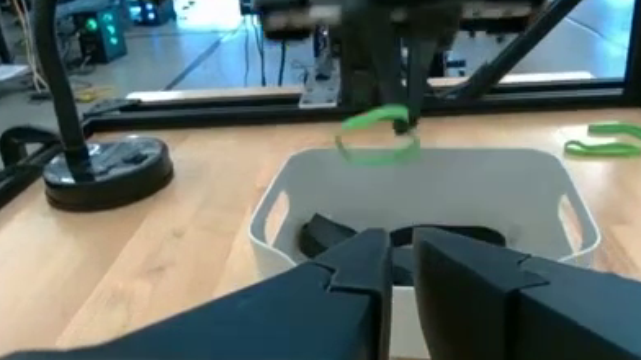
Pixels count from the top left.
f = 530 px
**how far away is the spot at pixel x=129, y=84 from the camera in this shot
Say it as you would aloud.**
Three hundred fifty-three centimetres

**How far apart, point to point, are the spot at pixel x=129, y=84 and the spot at pixel x=244, y=220? Say it as you would aloud.**
Three hundred thirty-three centimetres

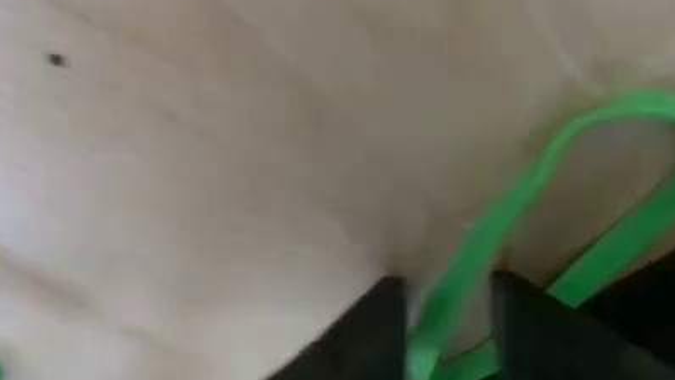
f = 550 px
**how far away is the spot at pixel x=350, y=109 from the camera in this shot
Say it as you would aloud.**
Eight centimetres

**How far apart, point to point, are the spot at pixel x=221, y=141 and the spot at pixel x=375, y=318? Say it as you would aloud.**
Three centimetres

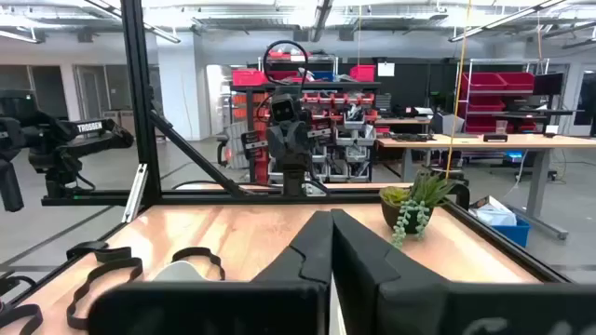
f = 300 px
**how far away is the spot at pixel x=204, y=24 from the camera in this shot
Say it as you would aloud.**
Four hundred seventy-six centimetres

**How far apart, point to point, are the spot at pixel x=337, y=97 and the spot at pixel x=236, y=86? Say it as you would aloud.**
Eighty-four centimetres

